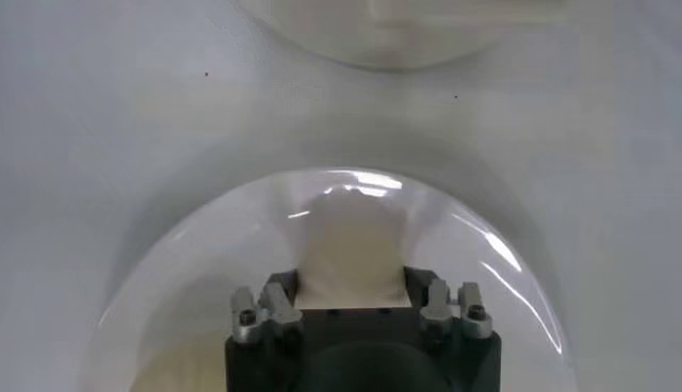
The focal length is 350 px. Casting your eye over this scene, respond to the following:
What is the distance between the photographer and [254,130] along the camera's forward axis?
0.260 metres

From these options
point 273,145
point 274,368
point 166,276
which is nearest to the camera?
point 274,368

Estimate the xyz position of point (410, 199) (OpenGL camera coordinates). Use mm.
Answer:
(46, 2, -239)

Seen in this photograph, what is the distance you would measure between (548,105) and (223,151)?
256 millimetres

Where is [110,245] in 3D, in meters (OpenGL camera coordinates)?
(-0.164, -0.030, -0.245)

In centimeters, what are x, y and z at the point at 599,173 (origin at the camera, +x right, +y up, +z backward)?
(20.3, 2.3, -27.6)

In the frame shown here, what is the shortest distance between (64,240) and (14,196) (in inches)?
1.82

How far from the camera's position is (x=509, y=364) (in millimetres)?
247

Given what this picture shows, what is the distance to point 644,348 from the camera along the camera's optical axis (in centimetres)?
26.5

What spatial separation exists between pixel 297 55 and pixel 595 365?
32.5 centimetres

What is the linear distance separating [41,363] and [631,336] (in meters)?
0.425

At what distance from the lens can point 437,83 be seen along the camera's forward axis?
0.899 ft

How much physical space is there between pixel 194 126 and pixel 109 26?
99 millimetres

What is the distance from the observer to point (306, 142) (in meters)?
0.262

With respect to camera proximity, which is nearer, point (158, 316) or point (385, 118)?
point (158, 316)

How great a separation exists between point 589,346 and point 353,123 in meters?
0.246

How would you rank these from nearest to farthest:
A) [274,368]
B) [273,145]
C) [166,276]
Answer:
[274,368], [166,276], [273,145]

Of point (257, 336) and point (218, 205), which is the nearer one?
point (257, 336)

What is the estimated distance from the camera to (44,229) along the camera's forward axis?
0.242 m

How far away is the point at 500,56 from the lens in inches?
11.02

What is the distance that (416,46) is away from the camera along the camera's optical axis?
0.891ft

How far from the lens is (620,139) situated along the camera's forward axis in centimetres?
28.0

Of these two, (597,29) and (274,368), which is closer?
(274,368)
